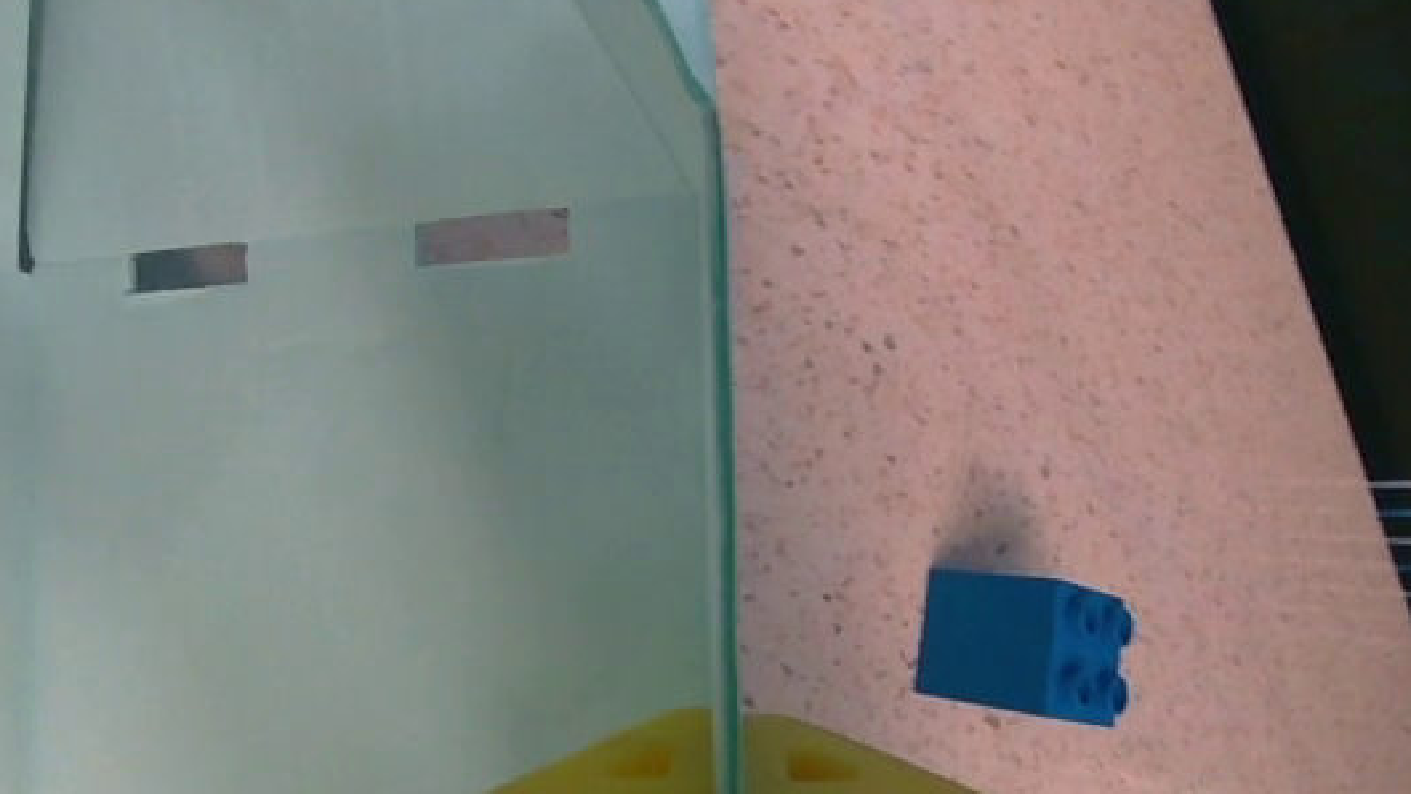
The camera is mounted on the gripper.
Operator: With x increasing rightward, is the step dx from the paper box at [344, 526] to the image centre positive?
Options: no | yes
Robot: yes
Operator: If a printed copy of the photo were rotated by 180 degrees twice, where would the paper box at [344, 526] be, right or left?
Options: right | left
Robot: left
